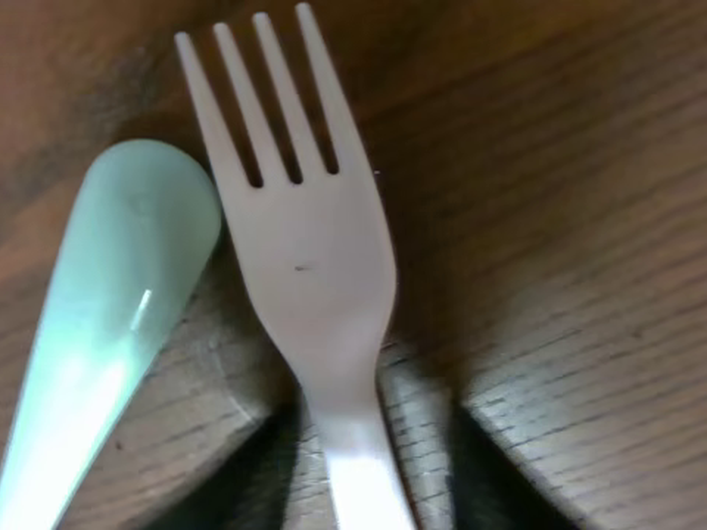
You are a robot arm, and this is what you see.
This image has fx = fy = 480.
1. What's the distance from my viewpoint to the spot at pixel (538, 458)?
The camera is 98 millimeters from the spot at pixel (538, 458).
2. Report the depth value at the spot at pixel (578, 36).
Roughly 69 millimeters from the viewpoint.
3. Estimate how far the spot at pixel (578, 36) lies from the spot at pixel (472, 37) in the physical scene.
I get 16 millimeters.
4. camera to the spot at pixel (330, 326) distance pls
Close to 78 millimeters.
